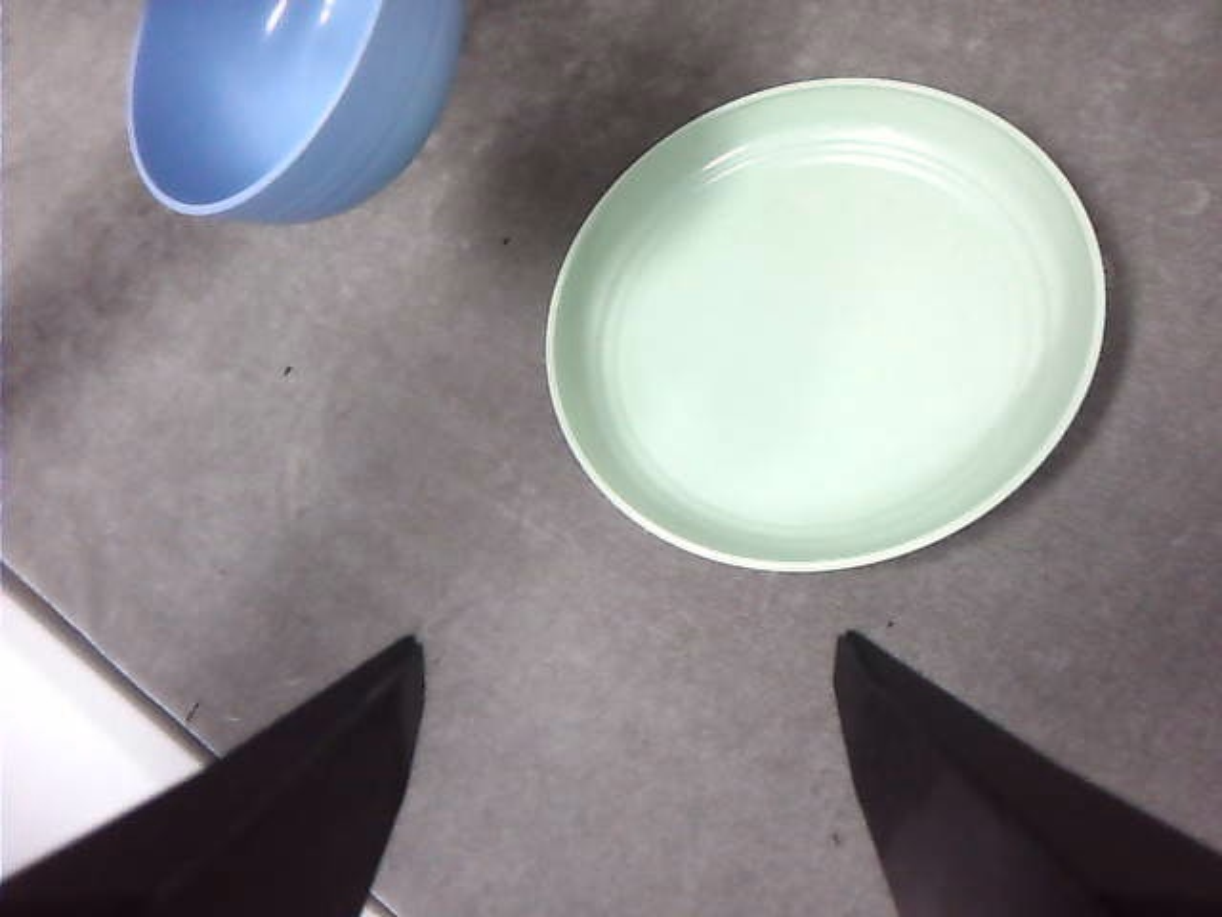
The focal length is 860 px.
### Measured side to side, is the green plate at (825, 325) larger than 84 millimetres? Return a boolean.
true

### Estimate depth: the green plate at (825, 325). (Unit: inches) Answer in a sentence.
Along the camera's viewing axis, the green plate at (825, 325) is 13.3 inches out.

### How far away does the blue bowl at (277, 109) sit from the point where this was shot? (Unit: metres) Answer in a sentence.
The blue bowl at (277, 109) sits 0.338 metres from the camera.

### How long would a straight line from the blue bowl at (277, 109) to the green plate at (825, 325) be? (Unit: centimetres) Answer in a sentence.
The green plate at (825, 325) lies at a distance from the blue bowl at (277, 109) of about 23.0 centimetres.

